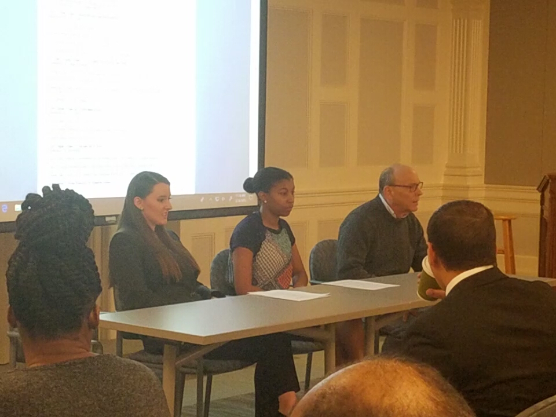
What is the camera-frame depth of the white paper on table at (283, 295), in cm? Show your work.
Edge pixels: (247, 293), (329, 295)
True size parallel to the image plane: about 35.5 cm
Size in the image = sqrt((329 - 247)^2 + (295 - 293)^2) = 82 px
Focal length: about 900 px
Depth = focal length * true size / size in the image = 900 * 35.5 / 82 = 389.6 cm
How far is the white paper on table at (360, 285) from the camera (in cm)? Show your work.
Edge pixels: (321, 283), (399, 285)
True size parallel to the image plane: about 37.6 cm
Size in the image = sqrt((399 - 321)^2 + (285 - 283)^2) = 78 px
Depth = focal length * true size / size in the image = 900 * 37.6 / 78 = 433.8 cm
